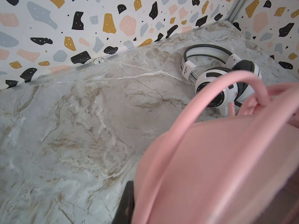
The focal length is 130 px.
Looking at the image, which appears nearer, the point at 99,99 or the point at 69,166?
the point at 69,166

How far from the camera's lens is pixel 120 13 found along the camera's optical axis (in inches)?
14.25

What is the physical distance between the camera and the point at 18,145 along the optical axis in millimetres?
262

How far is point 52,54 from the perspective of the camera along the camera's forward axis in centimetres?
34.1

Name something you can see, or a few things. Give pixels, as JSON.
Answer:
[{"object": "pink headset", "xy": [216, 164]}]

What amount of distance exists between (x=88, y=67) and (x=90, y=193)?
324mm

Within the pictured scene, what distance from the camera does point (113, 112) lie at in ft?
1.077

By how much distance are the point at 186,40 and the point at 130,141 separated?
0.417 metres

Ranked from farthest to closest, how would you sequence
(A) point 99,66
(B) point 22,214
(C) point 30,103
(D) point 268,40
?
(D) point 268,40
(A) point 99,66
(C) point 30,103
(B) point 22,214

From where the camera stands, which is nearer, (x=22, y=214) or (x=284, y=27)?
(x=22, y=214)

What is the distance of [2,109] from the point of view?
11.47 inches

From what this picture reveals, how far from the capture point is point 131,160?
0.282m

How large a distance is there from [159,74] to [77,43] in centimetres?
25.4

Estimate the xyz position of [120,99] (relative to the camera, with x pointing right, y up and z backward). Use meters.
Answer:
(-0.083, 0.033, -0.349)

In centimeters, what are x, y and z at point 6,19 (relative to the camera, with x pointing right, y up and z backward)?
(-29.5, 17.8, -24.8)

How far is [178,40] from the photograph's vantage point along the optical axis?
0.493 m

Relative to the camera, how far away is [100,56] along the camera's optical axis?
425 mm

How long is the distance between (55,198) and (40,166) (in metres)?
0.072
